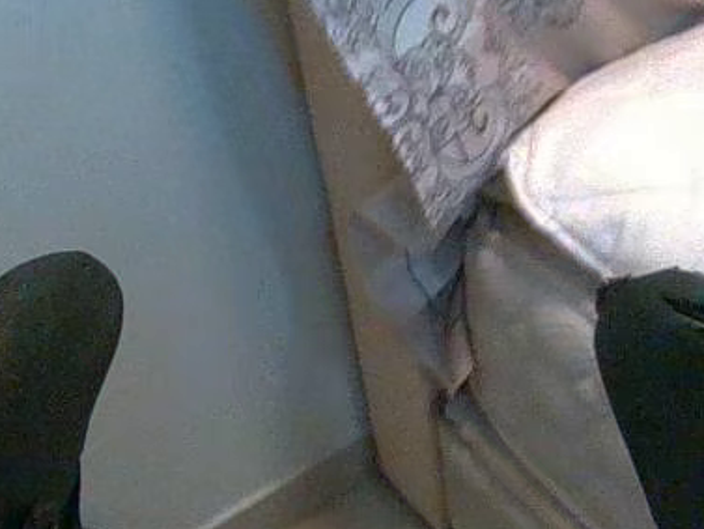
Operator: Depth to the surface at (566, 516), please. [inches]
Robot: ~27.4 inches
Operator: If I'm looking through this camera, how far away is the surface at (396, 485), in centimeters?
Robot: ~94.0 centimeters
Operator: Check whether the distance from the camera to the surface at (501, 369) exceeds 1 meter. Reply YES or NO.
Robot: NO
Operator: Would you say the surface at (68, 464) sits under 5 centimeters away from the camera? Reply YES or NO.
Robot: NO
